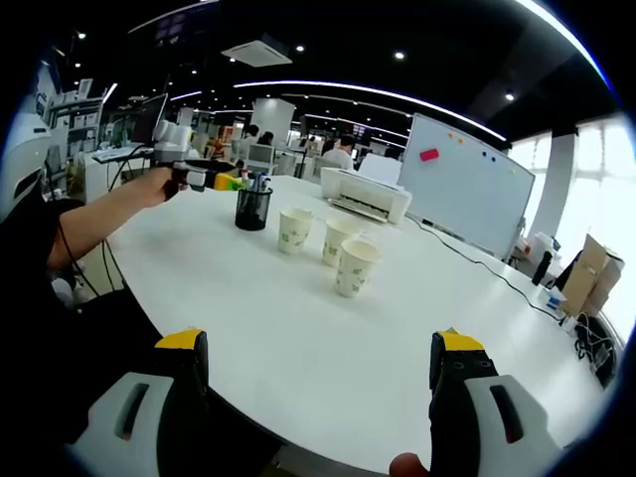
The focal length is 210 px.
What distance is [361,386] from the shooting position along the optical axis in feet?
0.642

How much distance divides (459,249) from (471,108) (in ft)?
12.917

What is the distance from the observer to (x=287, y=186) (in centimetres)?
108.3

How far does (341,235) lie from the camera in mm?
399

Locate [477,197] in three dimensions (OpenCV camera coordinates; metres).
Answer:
(0.928, -0.260, 0.943)

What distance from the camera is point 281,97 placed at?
4749 mm

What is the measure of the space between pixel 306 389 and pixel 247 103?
20.353 ft

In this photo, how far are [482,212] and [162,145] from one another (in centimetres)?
142.2

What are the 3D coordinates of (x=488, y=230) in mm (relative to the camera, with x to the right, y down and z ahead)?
(1029, -70, 958)

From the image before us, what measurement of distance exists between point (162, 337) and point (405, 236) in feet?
2.669

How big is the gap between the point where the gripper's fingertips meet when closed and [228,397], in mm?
141

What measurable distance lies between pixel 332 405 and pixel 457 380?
0.543 feet

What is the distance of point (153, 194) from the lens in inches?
10.60

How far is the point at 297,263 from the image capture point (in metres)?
0.411

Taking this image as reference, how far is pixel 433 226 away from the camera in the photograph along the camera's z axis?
111.1 centimetres

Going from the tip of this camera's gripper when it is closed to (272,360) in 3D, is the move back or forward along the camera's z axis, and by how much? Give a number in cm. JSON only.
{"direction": "forward", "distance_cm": 7.9}

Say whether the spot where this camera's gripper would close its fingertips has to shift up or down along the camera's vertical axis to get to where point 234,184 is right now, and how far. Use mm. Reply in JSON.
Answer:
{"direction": "up", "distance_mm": 150}

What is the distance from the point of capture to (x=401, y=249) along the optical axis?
0.629 m

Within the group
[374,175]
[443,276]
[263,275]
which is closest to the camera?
[263,275]

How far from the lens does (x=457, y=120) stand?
3288 mm

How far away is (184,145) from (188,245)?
19.7 cm

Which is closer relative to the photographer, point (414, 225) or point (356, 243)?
point (356, 243)

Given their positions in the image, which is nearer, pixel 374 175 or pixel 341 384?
pixel 341 384

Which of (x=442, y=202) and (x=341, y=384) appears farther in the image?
(x=442, y=202)

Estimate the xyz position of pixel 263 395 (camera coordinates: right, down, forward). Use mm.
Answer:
(-56, 155, 163)

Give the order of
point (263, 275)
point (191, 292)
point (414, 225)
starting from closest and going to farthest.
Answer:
point (191, 292)
point (263, 275)
point (414, 225)

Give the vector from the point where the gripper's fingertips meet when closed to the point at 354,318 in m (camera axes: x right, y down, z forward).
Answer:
(0.043, 0.064, 0.177)
